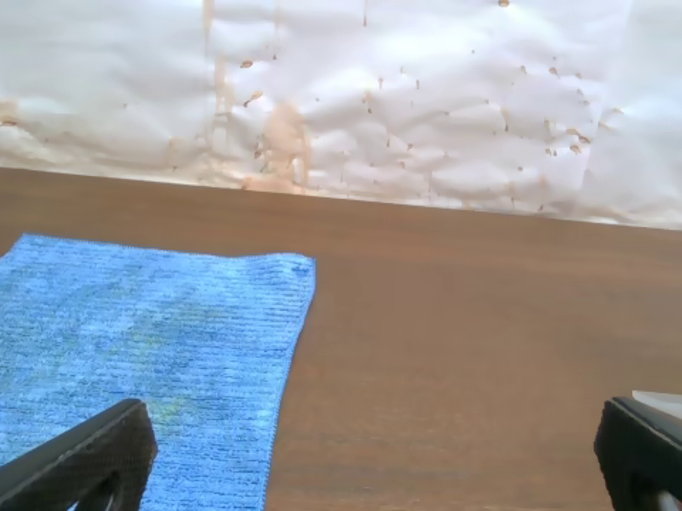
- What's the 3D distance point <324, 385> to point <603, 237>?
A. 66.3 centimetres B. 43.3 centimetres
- B
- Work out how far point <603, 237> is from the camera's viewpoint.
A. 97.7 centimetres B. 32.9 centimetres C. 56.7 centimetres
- C
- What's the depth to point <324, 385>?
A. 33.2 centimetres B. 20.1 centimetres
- A
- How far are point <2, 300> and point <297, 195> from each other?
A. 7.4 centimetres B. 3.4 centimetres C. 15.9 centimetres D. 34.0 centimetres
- D
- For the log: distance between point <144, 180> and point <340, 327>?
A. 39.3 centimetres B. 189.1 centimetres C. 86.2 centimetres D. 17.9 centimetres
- A
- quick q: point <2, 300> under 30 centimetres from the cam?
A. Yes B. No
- B
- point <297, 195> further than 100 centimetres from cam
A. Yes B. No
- B
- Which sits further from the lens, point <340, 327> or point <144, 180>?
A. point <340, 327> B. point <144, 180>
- B
